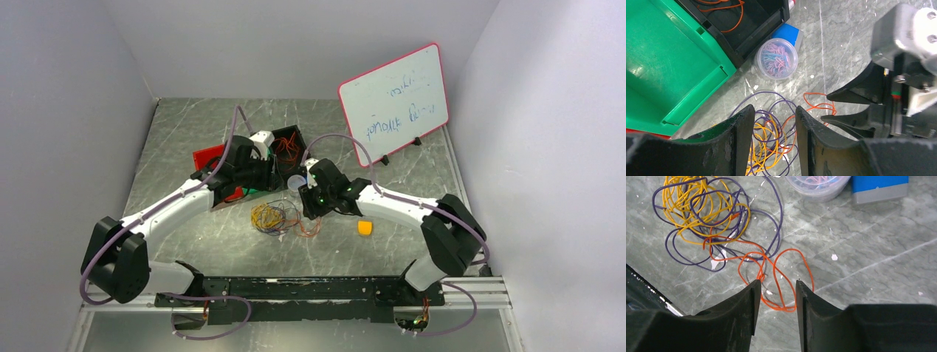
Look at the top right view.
how far in front of the tool tip is the blue block at <788, 33>, along the approach
Answer in cm. Answer in JSON.
Answer: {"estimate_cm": 15.8}
Left or right: where is the blue block at <788, 33> relative to the jaws? Answer in JSON.
Answer: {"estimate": "right"}
